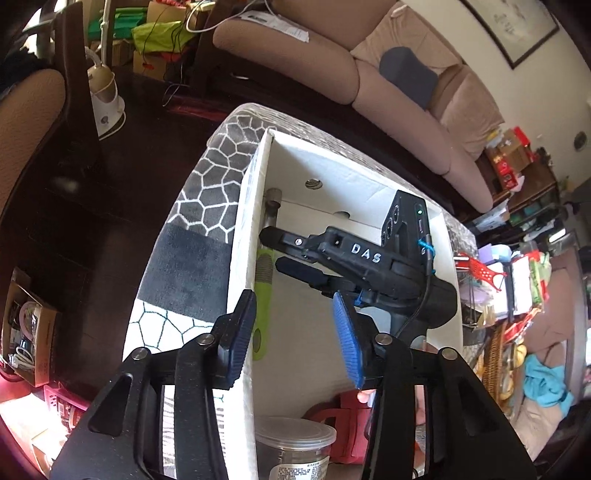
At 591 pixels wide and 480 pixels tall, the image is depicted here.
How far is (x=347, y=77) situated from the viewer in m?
0.719

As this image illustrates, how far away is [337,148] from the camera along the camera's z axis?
430 millimetres

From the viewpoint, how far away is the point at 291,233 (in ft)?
0.703

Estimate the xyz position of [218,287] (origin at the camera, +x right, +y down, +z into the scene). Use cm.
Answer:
(-8.2, 5.3, 23.5)

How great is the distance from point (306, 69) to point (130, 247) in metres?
0.833

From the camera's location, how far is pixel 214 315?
222 mm

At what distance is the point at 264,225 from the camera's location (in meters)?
0.276

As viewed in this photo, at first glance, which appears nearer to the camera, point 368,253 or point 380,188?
point 368,253

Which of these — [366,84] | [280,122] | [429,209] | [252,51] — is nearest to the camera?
[429,209]

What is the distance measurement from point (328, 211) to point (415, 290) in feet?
0.656

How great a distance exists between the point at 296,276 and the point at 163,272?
0.491ft

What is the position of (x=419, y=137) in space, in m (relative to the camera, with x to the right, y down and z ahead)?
(0.574, -0.459, 0.856)

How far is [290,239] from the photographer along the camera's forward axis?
0.690 ft

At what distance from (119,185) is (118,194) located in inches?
1.29

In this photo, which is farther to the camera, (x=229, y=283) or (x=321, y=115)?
(x=321, y=115)

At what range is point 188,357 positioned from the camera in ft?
0.216

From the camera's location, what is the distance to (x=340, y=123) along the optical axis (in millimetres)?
857

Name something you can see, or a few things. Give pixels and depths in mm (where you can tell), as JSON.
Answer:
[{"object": "white cardboard box", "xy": [243, 229]}, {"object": "green-handled corer", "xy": [264, 291], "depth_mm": 240}, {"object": "clear lidded jar", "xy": [296, 439]}, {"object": "patterned stool", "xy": [207, 207], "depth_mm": 263}, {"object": "beige sofa", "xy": [398, 96], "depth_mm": 856}]
